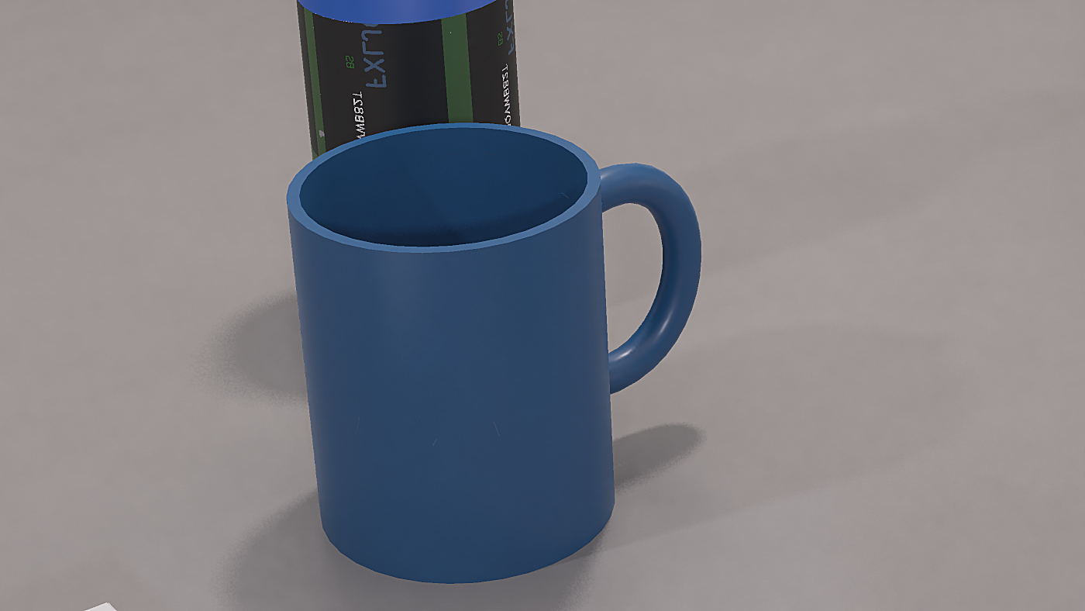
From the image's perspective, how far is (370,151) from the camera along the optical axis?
0.601 meters

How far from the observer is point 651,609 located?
56.8 centimetres

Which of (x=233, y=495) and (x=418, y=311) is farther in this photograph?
(x=233, y=495)

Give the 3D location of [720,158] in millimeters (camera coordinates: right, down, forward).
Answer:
(57, -47, 793)

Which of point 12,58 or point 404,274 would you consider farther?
point 12,58

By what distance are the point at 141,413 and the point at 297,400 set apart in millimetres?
41

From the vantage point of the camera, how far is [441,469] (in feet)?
1.863

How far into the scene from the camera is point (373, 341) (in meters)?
0.557

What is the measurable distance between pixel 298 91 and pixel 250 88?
0.71 inches

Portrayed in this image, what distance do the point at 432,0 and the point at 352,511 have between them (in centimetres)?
13.7

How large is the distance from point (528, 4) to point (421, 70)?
0.953 feet

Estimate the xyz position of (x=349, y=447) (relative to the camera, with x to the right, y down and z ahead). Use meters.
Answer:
(-0.045, 0.033, 0.576)

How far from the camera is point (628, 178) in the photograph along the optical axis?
0.602 meters

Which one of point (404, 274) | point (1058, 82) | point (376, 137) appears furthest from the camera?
point (1058, 82)

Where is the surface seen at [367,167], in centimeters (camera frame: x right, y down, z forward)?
(-4.2, -3.3, 60.2)

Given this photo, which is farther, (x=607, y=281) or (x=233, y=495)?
(x=607, y=281)

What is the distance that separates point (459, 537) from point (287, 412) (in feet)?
0.327

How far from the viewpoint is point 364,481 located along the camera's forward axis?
0.577 m

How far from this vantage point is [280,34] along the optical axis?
35.97 inches

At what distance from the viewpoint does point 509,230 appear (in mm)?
614

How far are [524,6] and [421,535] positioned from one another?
0.387 metres

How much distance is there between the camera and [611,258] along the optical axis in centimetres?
73.2

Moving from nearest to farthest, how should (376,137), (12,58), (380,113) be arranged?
(376,137), (380,113), (12,58)
